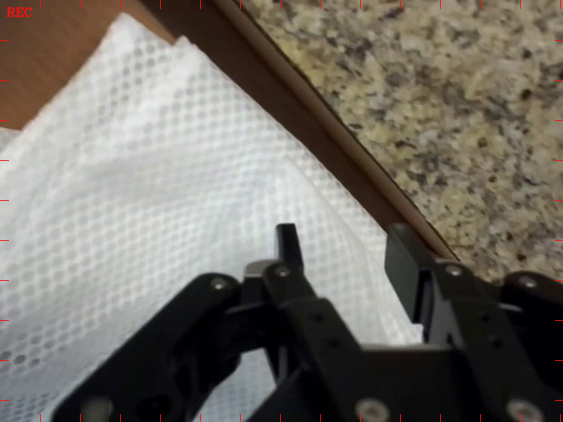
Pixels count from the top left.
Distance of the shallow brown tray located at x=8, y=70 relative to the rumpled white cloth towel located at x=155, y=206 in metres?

They're about 0.100 meters apart.

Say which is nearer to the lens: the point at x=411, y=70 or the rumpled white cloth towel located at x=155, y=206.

The rumpled white cloth towel located at x=155, y=206 sits closer.

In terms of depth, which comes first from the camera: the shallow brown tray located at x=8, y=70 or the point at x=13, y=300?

It looks like the point at x=13, y=300 is nearer.

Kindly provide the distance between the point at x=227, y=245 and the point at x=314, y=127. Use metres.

Straight line: 0.085 meters.

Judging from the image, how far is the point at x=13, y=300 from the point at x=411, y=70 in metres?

Approximately 0.234 meters.

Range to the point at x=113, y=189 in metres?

The camera is 0.196 meters from the point at x=113, y=189.

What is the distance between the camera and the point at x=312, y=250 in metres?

It's about 0.241 meters away.

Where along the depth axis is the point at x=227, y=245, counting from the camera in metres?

0.226 meters from the camera.

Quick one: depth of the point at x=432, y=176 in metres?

Its depth is about 0.280 meters.

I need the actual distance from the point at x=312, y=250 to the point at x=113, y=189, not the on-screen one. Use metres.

Roughly 0.110 meters in a straight line.

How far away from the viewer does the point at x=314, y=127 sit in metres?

Its depth is about 0.248 meters.

